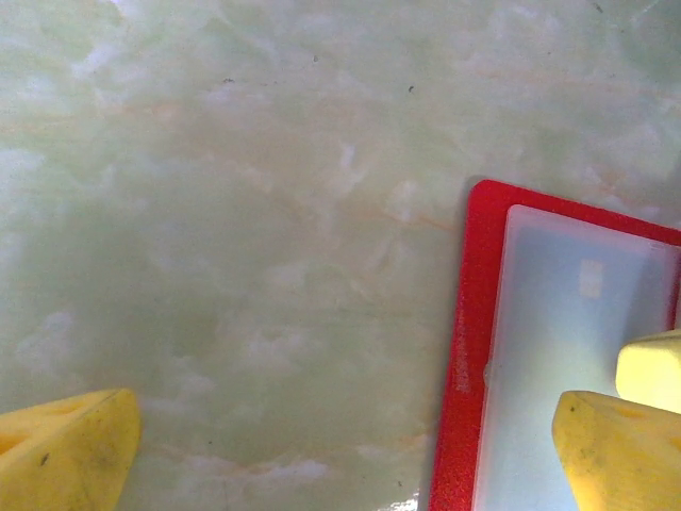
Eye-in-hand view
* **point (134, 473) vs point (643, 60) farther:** point (643, 60)
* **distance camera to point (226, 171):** 10.6 cm
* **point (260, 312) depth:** 10.5 cm
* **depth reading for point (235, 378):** 10.2 cm
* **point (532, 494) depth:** 11.6 cm
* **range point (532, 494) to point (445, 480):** 2.8 cm
